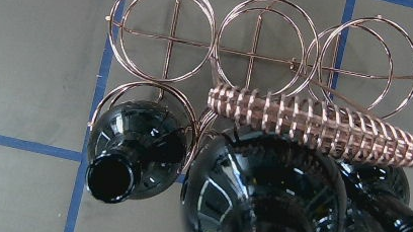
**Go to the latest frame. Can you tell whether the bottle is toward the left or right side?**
Left.

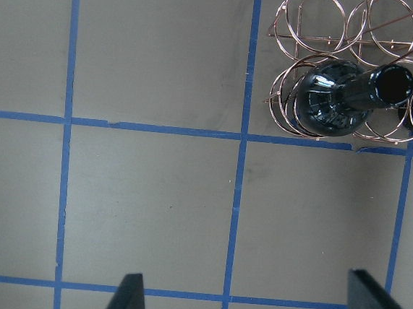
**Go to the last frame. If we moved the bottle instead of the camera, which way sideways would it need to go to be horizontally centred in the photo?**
Left.

